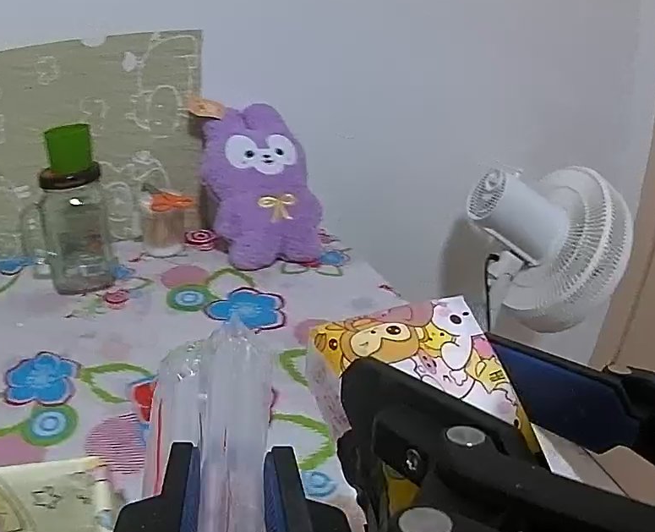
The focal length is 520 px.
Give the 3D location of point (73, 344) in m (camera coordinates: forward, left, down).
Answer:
(0.460, 0.246, 0.074)

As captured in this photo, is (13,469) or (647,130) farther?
(647,130)

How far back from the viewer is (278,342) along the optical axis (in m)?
0.49

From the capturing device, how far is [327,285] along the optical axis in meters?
0.60

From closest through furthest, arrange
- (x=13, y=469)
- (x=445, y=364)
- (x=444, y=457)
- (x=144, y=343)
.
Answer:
(x=444, y=457)
(x=445, y=364)
(x=13, y=469)
(x=144, y=343)

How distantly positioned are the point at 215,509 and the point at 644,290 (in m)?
1.35

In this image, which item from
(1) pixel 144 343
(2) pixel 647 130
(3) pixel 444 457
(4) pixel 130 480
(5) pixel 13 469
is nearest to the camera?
(3) pixel 444 457

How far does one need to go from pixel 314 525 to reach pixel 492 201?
0.75 metres

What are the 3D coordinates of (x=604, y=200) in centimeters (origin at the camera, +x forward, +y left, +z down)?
(74.1, -44.5, -11.3)

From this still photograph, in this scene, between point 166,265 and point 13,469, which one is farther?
point 166,265

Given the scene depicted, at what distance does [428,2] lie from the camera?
0.75 m

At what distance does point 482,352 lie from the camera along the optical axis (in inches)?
5.48

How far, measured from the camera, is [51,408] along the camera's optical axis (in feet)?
1.24

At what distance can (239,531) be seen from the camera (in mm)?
110

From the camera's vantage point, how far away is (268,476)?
10.9 centimetres

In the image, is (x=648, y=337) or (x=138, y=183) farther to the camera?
(x=648, y=337)

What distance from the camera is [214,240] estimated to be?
70.0 centimetres

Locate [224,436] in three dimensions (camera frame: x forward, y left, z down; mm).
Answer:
(127, 26, 44)

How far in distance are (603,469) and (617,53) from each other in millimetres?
1099

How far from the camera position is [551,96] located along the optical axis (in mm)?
939

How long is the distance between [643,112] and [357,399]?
4.277 feet

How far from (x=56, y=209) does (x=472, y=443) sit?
20.82 inches

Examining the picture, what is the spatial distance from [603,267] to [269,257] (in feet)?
1.65
